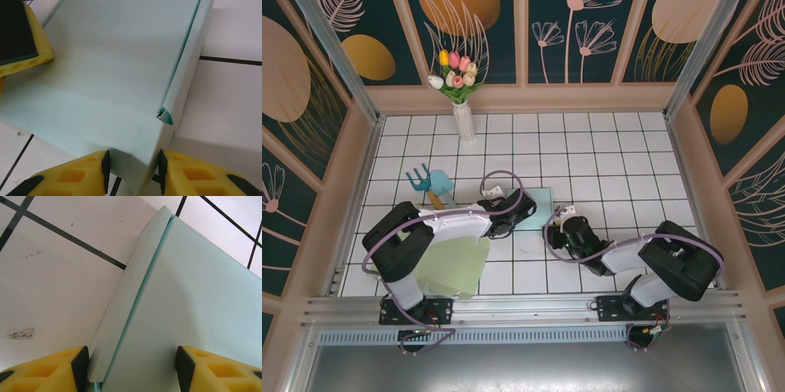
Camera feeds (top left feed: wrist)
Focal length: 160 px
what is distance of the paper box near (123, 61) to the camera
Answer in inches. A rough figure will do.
Roughly 4 inches
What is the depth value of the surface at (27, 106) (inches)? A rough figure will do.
Roughly 5 inches
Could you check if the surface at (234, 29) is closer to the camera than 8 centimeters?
No
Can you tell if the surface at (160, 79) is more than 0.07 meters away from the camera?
Yes
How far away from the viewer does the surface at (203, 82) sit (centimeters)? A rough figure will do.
Roughly 12 centimeters
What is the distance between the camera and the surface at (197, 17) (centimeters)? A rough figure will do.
Roughly 10 centimeters
